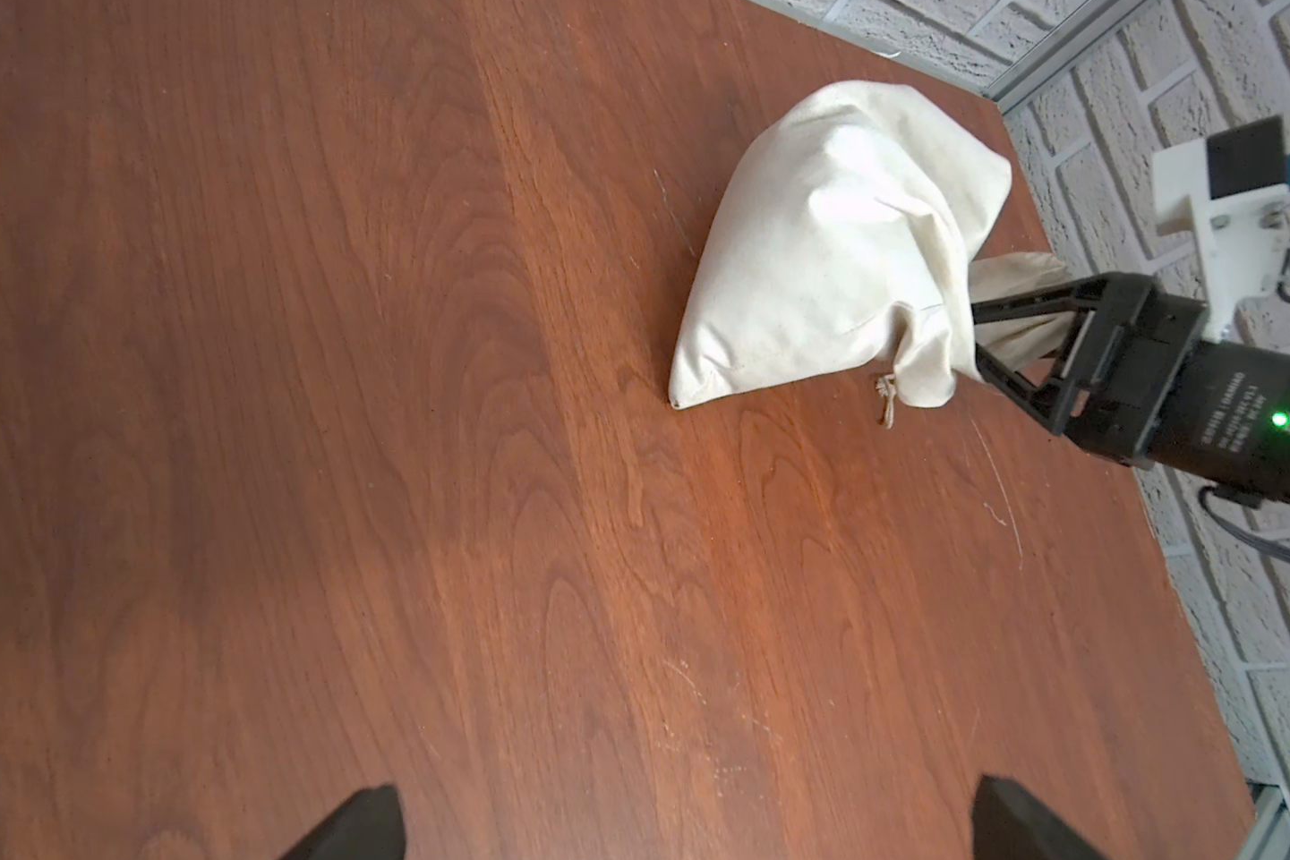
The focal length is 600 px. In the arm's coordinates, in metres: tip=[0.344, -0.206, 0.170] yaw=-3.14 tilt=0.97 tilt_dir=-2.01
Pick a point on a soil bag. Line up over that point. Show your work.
Soil bag: pixel (821, 282)
Spot straight below the gripper: (463, 755)
Offset right in the image ≈ 0.114 m
Offset up in the image ≈ 0.184 m
Image right, in the arm's axes = (cos(yaw), sin(yaw)) = (cos(-3.14), sin(-3.14)) = (-1.000, -0.002)
Image up, in the arm's axes = (-sin(yaw), cos(yaw)) = (0.002, -1.000)
Move = offset right * image right + offset up * image up = 0.114 * (-1.000, -0.002) + 0.184 * (0.002, -1.000) = (-0.114, -0.184) m
Target = tip + move = (0.344, -0.206) + (-0.114, -0.184) = (0.230, -0.390) m
Length of the move = sqrt((-0.114)^2 + (-0.184)^2) = 0.216 m
Already lined up (within 0.02 m)? 0.216 >= 0.02, so no
